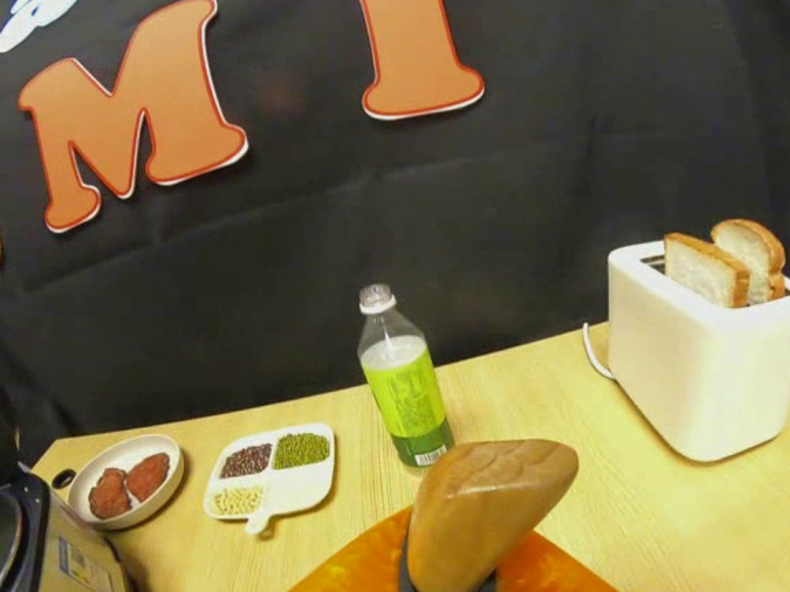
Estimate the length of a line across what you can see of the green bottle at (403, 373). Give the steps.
True span ≈ 5.8 cm
Edges: (369, 386), (432, 363)
Apparent span = √((432 - 369)² + (386 - 363)²) = 67 px
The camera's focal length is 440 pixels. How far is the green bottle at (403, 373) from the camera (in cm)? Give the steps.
Distance = focal length · true span / apparent span = 440 · 5.8 / 67 = 38.1 cm
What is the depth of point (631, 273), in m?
0.377
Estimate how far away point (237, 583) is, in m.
0.296
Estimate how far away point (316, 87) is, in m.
0.471
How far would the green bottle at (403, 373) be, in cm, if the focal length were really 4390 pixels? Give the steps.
Distance = focal length · true span / apparent span = 4390 · 5.8 / 67 = 380.0 cm
